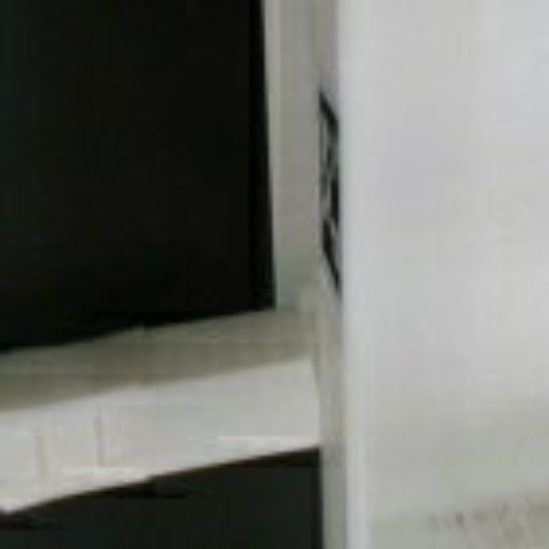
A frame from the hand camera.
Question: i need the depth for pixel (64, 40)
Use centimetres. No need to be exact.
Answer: The depth is 21 centimetres.

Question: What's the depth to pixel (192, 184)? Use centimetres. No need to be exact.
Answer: Approximately 23 centimetres.

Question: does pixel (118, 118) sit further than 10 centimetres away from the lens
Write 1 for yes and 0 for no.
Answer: 1

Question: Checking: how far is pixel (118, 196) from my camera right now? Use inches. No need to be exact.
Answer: Pixel (118, 196) sits about 9 inches away.

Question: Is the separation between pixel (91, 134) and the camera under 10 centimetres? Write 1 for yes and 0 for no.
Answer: 0

